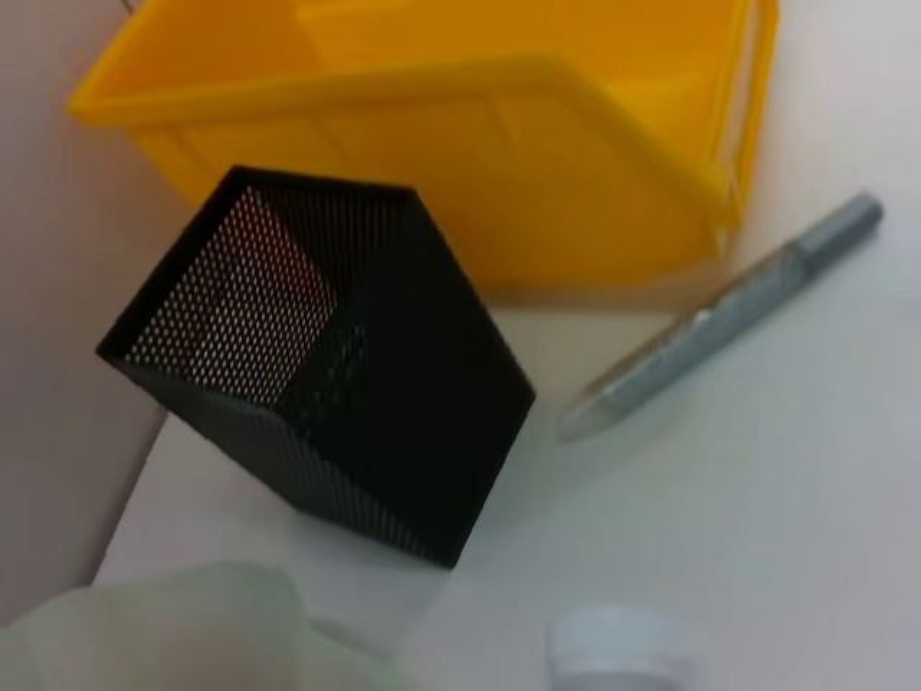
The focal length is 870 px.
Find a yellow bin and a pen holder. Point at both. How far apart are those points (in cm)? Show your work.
Yellow bin: at (573, 137), depth ≈ 25.7 cm
Pen holder: at (410, 375), depth ≈ 24.8 cm
Gap across the image ≈ 8.4 cm
Depth gap = 25.7 − 24.8 = 0.9 cm
Total distance = √(gap across the image² + depth gap²) = √(8.4² + 0.9²) = 8.4 cm
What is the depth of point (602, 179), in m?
0.270
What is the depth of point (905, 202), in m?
0.303
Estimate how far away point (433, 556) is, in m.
0.279
